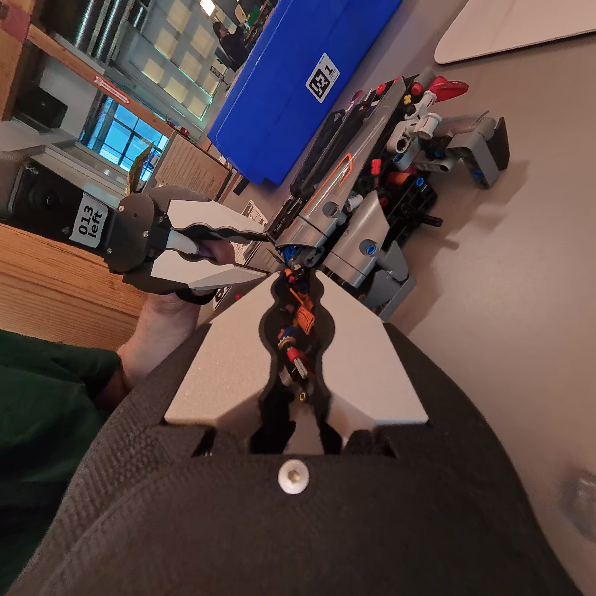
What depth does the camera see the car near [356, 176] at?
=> The z-distance from the camera to the car near [356, 176] is 13.4 centimetres.
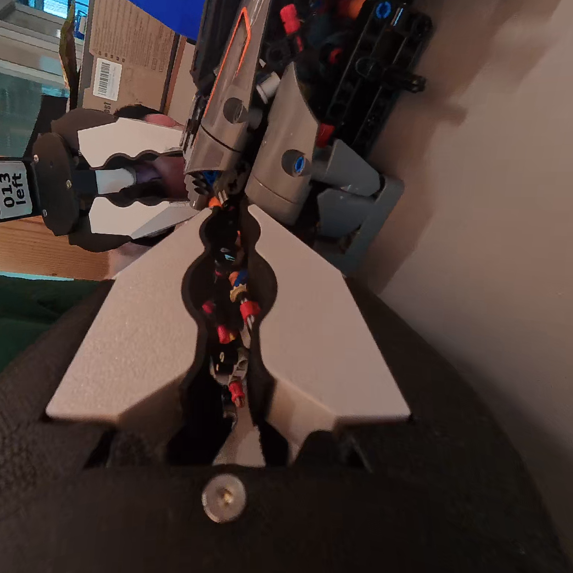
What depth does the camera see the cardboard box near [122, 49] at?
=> The z-distance from the camera to the cardboard box near [122, 49] is 53.5 centimetres.
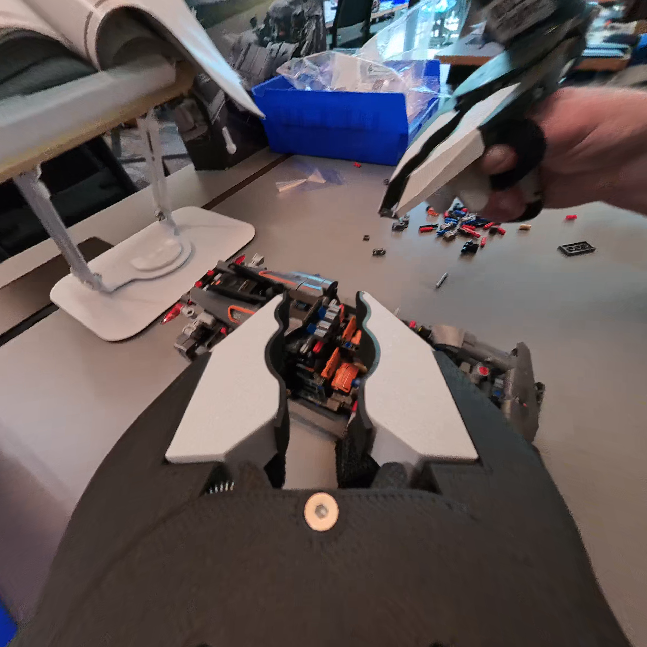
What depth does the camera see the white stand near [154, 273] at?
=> The z-distance from the camera to the white stand near [154, 273] is 33.0 centimetres.
